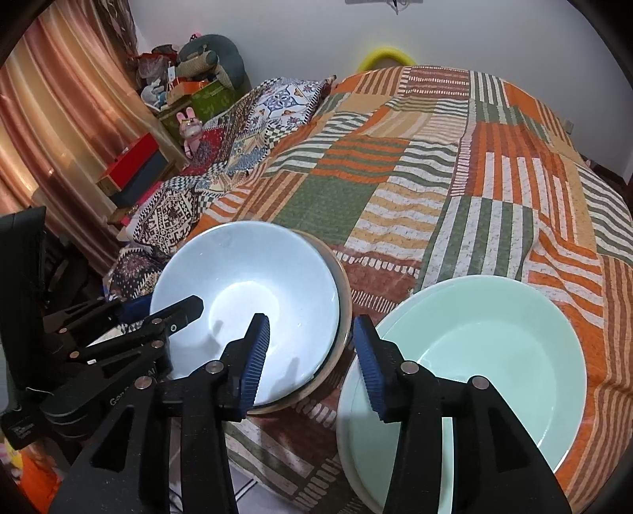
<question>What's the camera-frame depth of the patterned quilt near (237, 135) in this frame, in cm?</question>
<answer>Around 67.7 centimetres.</answer>
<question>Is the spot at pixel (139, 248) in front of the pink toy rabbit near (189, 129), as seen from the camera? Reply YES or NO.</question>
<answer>YES.</answer>
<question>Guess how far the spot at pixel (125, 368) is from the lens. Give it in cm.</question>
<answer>Around 8.0 centimetres.</answer>
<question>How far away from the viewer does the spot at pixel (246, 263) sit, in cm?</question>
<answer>Around 18.6 centimetres.</answer>
